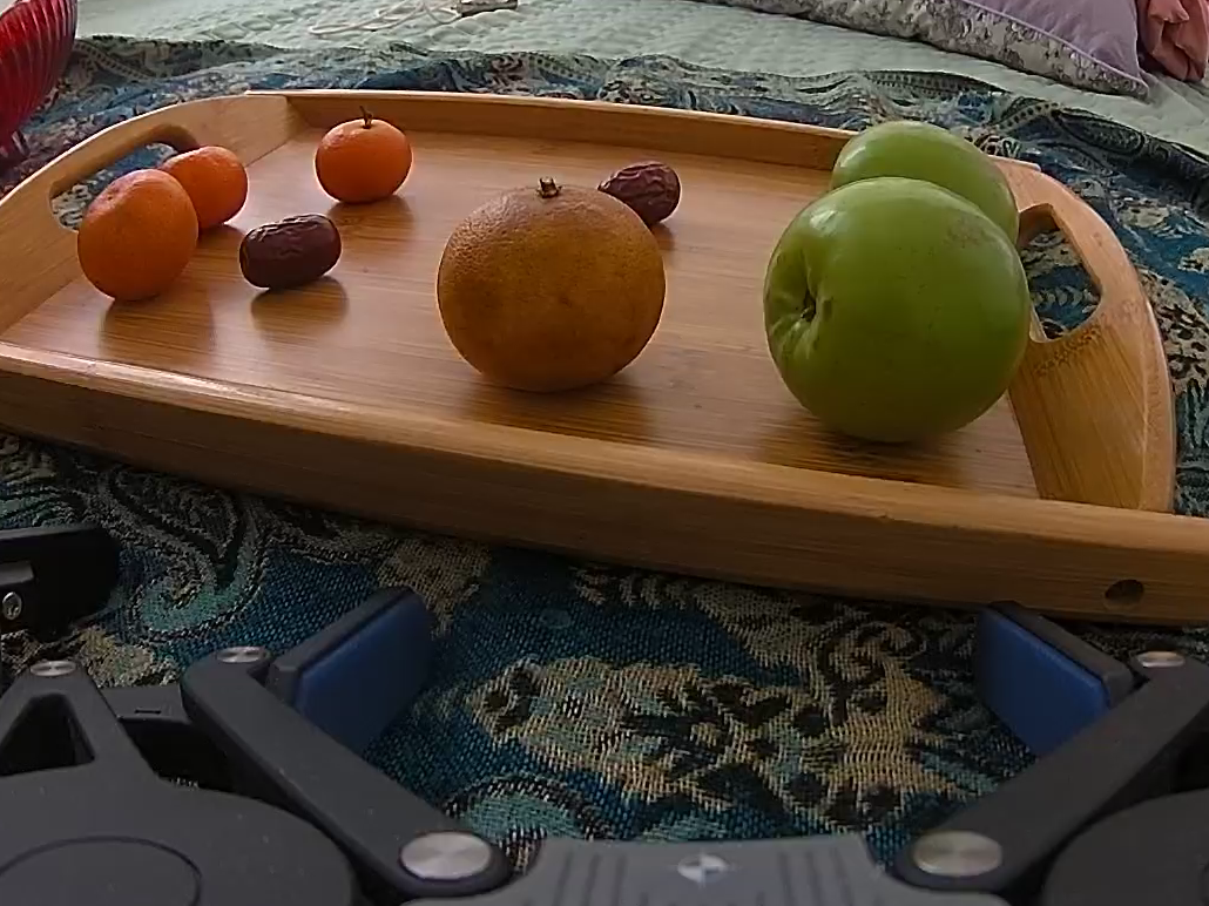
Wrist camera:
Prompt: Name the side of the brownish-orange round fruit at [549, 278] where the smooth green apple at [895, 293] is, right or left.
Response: right

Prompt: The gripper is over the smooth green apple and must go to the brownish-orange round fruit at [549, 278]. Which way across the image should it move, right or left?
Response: left

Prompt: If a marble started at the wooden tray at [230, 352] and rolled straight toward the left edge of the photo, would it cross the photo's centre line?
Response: no

